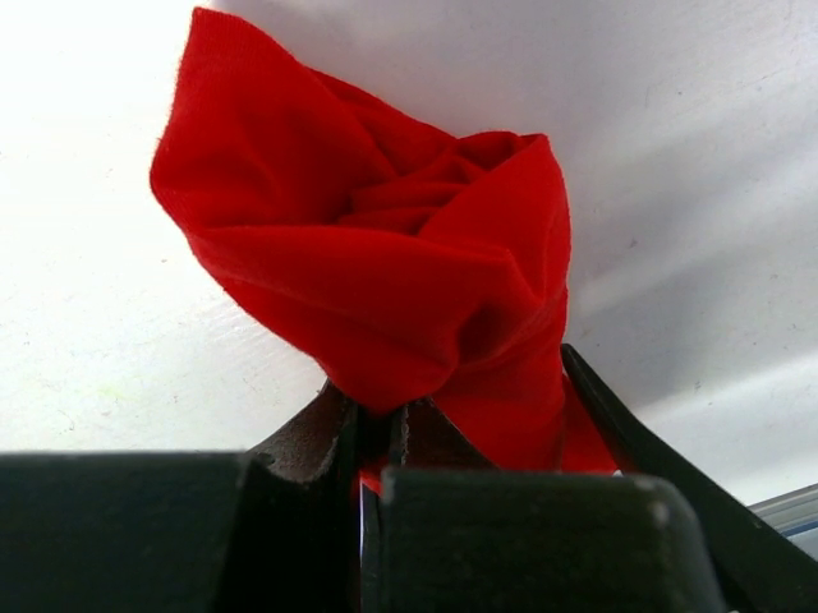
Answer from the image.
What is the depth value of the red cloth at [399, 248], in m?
0.097 meters
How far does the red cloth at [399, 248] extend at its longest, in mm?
119 millimeters
